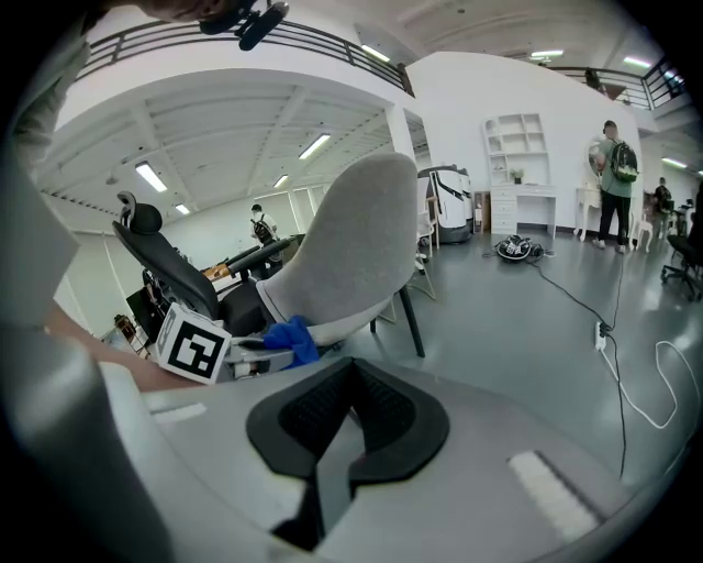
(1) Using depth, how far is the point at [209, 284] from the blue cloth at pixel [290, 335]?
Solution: 80.6 cm
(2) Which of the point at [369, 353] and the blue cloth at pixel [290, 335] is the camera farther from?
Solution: the point at [369, 353]
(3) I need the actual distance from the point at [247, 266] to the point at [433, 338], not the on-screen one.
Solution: 96.3 cm
